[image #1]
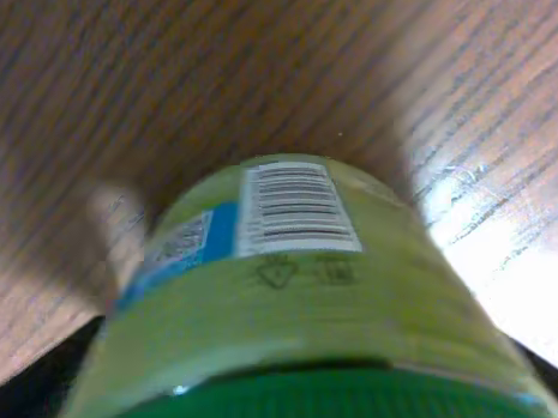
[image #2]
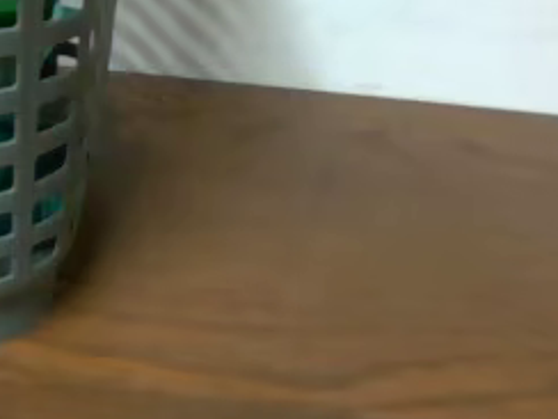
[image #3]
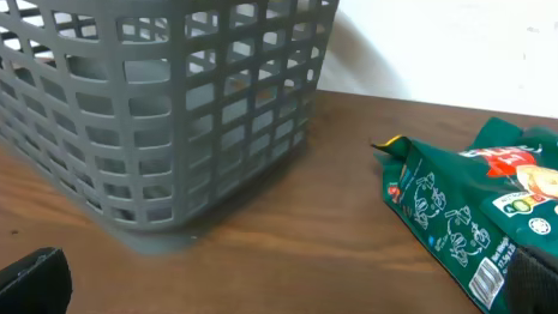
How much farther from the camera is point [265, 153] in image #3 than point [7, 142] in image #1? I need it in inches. 10.8 inches.
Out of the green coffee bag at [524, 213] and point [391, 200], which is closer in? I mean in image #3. The green coffee bag at [524, 213].
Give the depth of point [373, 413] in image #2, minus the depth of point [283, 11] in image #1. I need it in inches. 10.1 inches.
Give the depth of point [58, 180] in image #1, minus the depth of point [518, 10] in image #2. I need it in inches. -20.0 inches.
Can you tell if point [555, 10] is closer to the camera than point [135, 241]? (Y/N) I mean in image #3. N.
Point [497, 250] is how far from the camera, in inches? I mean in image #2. 18.1 inches.
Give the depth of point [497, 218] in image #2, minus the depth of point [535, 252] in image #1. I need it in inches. 15.3 inches.
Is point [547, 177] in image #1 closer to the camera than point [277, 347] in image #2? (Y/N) Y.
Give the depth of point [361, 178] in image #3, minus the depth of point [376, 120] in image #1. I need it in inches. 13.5 inches.
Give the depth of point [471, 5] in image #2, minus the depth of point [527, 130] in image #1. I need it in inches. 20.0 inches.
